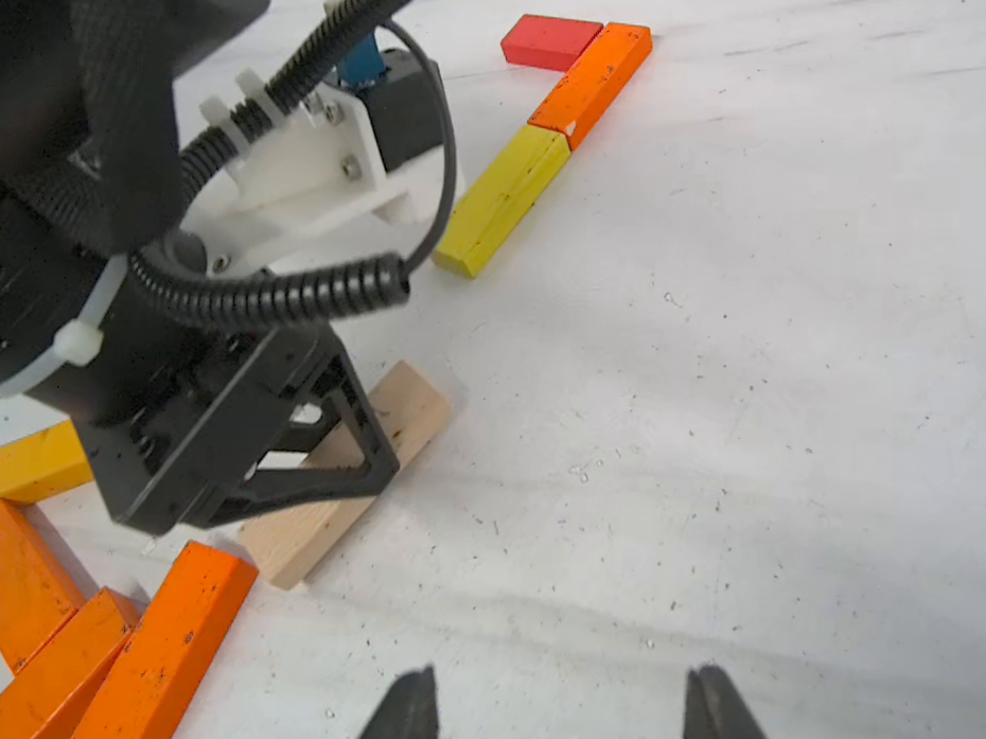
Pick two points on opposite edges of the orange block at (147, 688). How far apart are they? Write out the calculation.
Actual size ≈ 3.1 cm
Opposite edges: (112, 670), (186, 709)
Size in pixels = √((186 − 112)² + (709 − 670)²) = 84 px
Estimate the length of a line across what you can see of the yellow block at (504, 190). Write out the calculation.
Actual size ≈ 8.9 cm
Opposite edges: (445, 267), (551, 132)
Size in pixels = √((551 − 445)² + (267 − 132)²) = 172 px
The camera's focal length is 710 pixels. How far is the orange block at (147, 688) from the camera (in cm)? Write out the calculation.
Distance = focal length × actual size ÷ size in pixels = 710 × 3.1 ÷ 84 = 26.2 cm
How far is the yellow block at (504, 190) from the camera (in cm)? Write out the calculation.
Distance = focal length × actual size ÷ size in pixels = 710 × 8.9 ÷ 172 = 36.7 cm
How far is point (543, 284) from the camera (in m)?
0.338
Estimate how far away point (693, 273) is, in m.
0.318
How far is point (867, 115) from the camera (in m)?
0.348
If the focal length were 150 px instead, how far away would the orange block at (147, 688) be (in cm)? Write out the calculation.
Distance = focal length × actual size ÷ size in pixels = 150 × 3.1 ÷ 84 = 5.5 cm
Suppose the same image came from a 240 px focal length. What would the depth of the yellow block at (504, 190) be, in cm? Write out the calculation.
Distance = focal length × actual size ÷ size in pixels = 240 × 8.9 ÷ 172 = 12.4 cm
